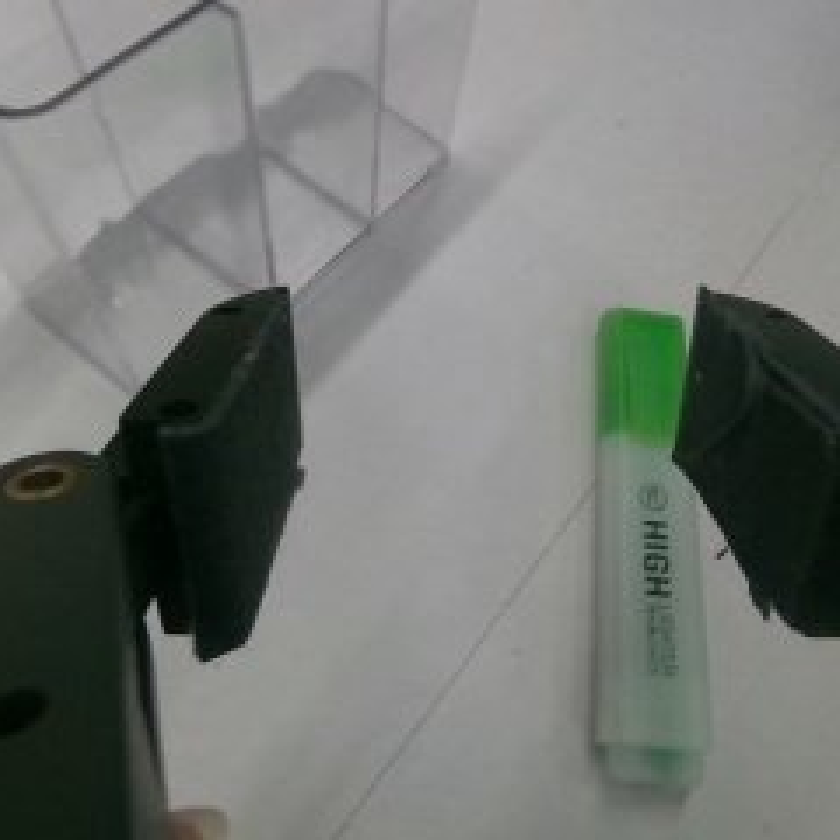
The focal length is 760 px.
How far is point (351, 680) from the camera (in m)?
0.18
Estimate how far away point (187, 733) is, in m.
0.17
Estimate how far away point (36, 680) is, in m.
0.06
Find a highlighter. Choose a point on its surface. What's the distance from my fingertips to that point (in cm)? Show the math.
Where the fingertips would meet: pixel (474, 387), depth ≈ 10.8 cm
Highlighter: pixel (649, 561), depth ≈ 18.1 cm
Ahead = object depth − fingertip depth = 18.1 − 10.8 = 7.3 cm
Right of the fingertips ≈ 4.5 cm
Down from the fingertips ≈ 3.8 cm
Total distance = √(ahead² + right² + down²) = √(7.3² + 4.5² + 3.8²) = 9.4 cm
